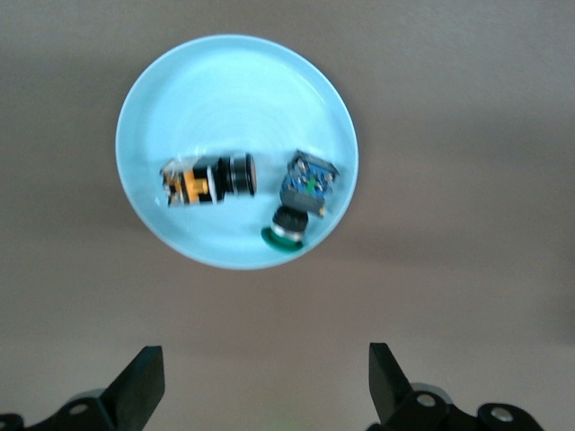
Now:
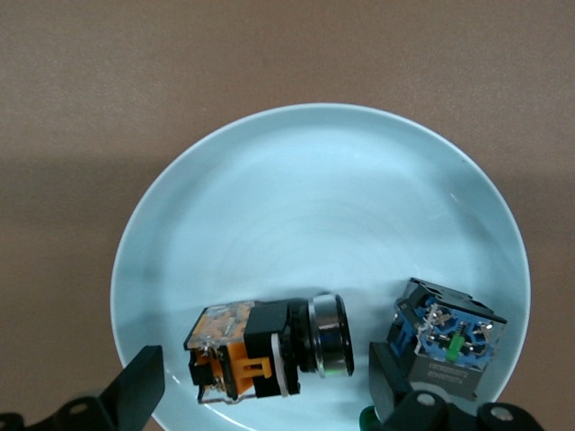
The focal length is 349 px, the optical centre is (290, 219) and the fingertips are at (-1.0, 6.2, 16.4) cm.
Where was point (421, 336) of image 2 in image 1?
[292, 178]
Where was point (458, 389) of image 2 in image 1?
[311, 210]
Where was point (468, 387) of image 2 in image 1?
[316, 209]
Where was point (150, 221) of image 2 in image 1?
[138, 100]
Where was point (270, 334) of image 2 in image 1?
[206, 166]
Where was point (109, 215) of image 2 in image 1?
[110, 95]
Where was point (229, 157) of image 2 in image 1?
[186, 64]
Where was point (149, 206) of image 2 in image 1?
[136, 93]
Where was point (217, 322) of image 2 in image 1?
[179, 162]
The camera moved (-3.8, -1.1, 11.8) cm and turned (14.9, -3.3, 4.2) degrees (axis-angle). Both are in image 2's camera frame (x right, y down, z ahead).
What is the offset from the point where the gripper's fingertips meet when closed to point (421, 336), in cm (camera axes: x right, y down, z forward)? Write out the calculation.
Same point in image 1: (292, 178)
Lens distortion: small
Without the rotation = (292, 178) rotated by (-14.9, 3.3, -4.2) degrees = (313, 268)
Disparity in x = 313 - 421 = -108 px
Pixels from centre = 313 - 290 = 23 px
Depth = (focal length × move right - pixels from centre × move ahead) / disparity = (349 × (-3.8) - 23 × 11.8) / (-108) = (-1326.2 - 271.4) / (-108) = -1597.6 / (-108) = 14.8 cm
Right of the camera = (x - centre x) × depth / focal length = (421 - 290) × 14.8 / 349 = 5.6 cm
Down from the camera = (y - centre y) × depth / focal length = (336 - 219) × 14.8 / 349 = 5.0 cm
Offset = (right, down, depth) - fingertips = (5.6, 5.0, 14.8) - (-1.0, 6.2, 16.4) = (6.6, -1.2, -1.6) cm
If I closed now, would that point be between the fingertips? no
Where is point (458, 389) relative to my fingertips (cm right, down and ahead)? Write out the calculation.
Same point in image 1: (311, 210)
Lens distortion: small
Without the rotation = (311, 210) rotated by (-14.9, 3.3, -4.2) degrees = (335, 300)
Disparity in x = 335 - 458 = -123 px
Pixels from centre = 335 - 290 = 45 px
Depth = (focal length × move right - pixels from centre × move ahead) / disparity = (349 × (-3.8) - 45 × 11.8) / (-123) = (-1326.2 - 531) / (-123) = -1857.2 / (-123) = 15.1 cm
Right of the camera = (x - centre x) × depth / focal length = (458 - 290) × 15.1 / 349 = 7.3 cm
Down from the camera = (y - centre y) × depth / focal length = (389 - 219) × 15.1 / 349 = 7.4 cm
Offset = (right, down, depth) - fingertips = (7.3, 7.4, 15.1) - (-1.0, 6.2, 16.4) = (8.3, 1.2, -1.3) cm
If I closed now, would that point be between the fingertips? no
